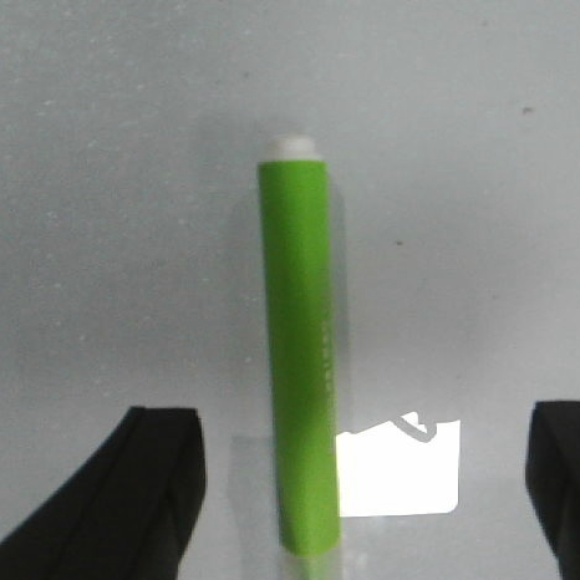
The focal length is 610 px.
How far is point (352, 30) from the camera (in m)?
0.147
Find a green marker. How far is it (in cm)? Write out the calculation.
Location: (291, 174)
Endpoints: (271, 366), (332, 364)
Size in pixels = √((332 - 271)² + (366 - 364)²) = 61 px
Real size ≈ 1.4 cm
Distance from the camera = focal length · real size / size in pixels = 610 · 1.4 / 61 = 14.0 cm
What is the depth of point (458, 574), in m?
0.165
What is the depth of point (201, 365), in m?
0.152
